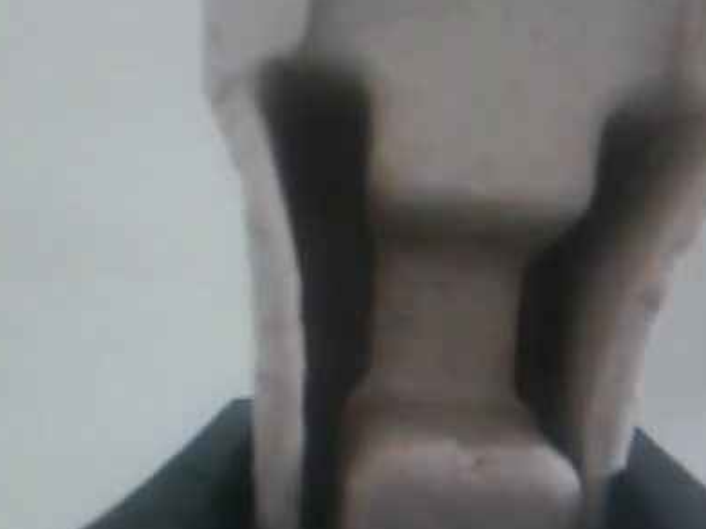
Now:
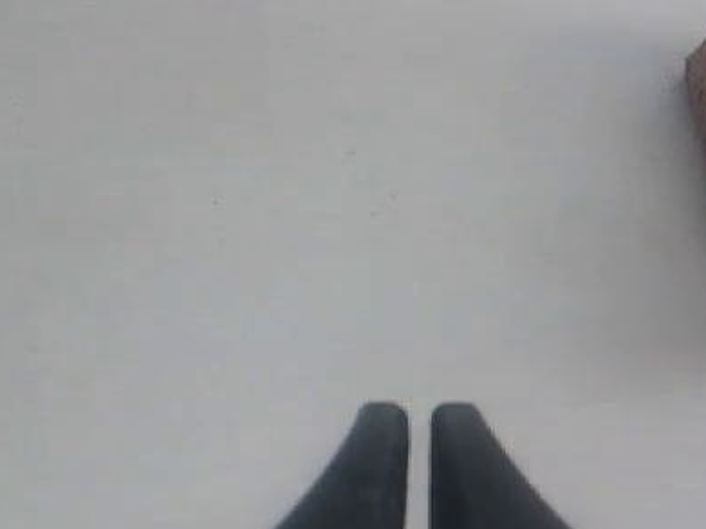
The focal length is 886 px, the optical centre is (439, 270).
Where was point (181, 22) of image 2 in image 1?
out of view
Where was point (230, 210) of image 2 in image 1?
[204, 231]
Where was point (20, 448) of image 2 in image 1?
out of view
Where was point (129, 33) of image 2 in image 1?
out of view
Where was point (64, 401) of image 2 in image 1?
out of view
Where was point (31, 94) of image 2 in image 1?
out of view
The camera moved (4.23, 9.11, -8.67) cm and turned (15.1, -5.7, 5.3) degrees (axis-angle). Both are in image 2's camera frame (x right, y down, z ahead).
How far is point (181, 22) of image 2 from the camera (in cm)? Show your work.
Match in image 1: out of view, so can't triangulate
Depth by eye ≈ 39.8 cm
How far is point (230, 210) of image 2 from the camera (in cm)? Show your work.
Match in image 1: (204, 231)
Lens distortion: small
Without the rotation = (204, 231) rotated by (-15.1, 5.7, -5.3) degrees = (300, 484)
Shift in y = 484 - 210 = 274 px
Pixels from centre = 484 - 270 = 214 px
Depth = (focal length * move down - pixels from centre * move ahead) / shift = (886 * 9.11 - 214 * (-8.67)) / 274 = (8071.46 - (-1855.38)) / 274 = 9926.84 / 274 = 36.2 cm
